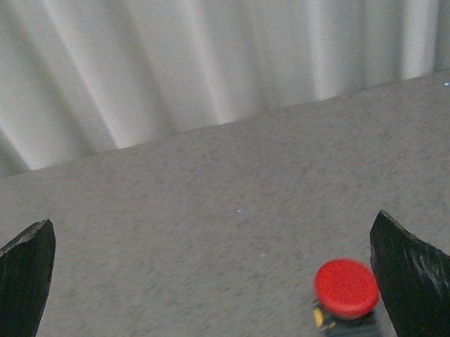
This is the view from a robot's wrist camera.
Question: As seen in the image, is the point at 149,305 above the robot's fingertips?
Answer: no

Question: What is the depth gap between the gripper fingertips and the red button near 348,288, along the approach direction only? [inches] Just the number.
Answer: 3.4

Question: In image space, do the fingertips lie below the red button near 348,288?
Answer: no

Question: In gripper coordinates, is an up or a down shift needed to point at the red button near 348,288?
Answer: down

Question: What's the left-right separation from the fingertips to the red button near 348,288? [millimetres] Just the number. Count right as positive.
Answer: 105

